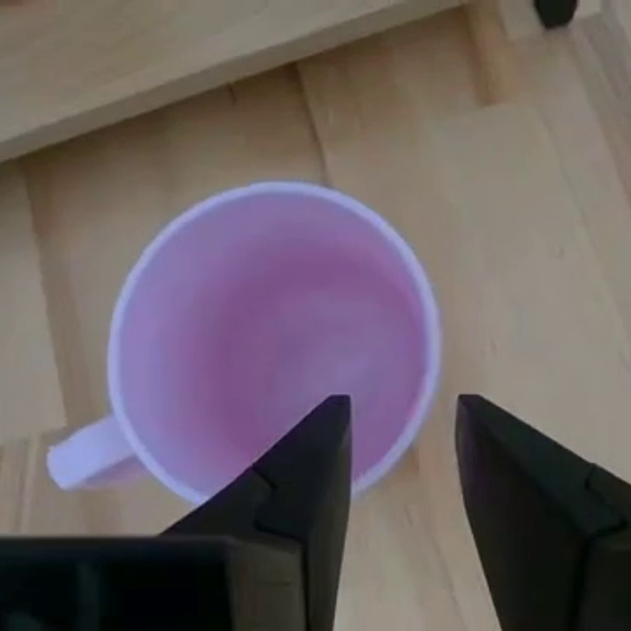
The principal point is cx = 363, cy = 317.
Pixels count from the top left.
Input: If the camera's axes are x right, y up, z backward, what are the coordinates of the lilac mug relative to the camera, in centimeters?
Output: [-3.1, 0.3, -21.4]
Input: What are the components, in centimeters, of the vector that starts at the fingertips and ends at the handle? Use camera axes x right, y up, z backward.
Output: [-8.4, -2.1, -4.9]
